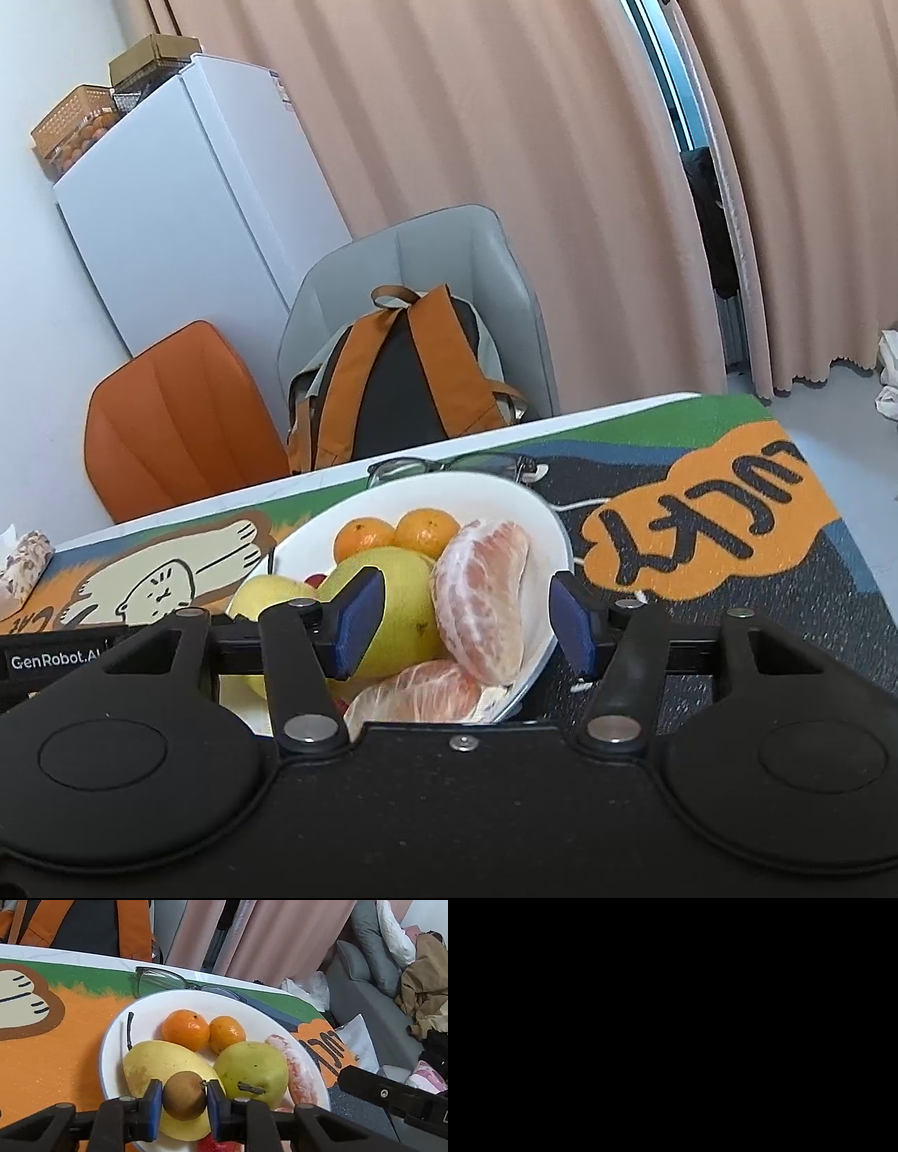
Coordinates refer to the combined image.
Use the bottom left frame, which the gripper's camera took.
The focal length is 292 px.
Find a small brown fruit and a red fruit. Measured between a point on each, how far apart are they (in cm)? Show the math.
Small brown fruit: pixel (183, 1096), depth ≈ 13.8 cm
Red fruit: pixel (214, 1150), depth ≈ 19.1 cm
Gap in the image plane ≈ 6.0 cm
Depth gap = 19.1 − 13.8 = 5.3 cm
Total distance = √(gap in the image plane² + depth gap²) = √(6.0² + 5.3²) = 8.0 cm
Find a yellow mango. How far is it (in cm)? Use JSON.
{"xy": [148, 1065], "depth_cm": 18.8}
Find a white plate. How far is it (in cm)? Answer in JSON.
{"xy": [109, 1046], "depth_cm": 21.4}
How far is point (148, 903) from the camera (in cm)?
59.5
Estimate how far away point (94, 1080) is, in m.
0.232
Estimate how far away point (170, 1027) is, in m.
0.260
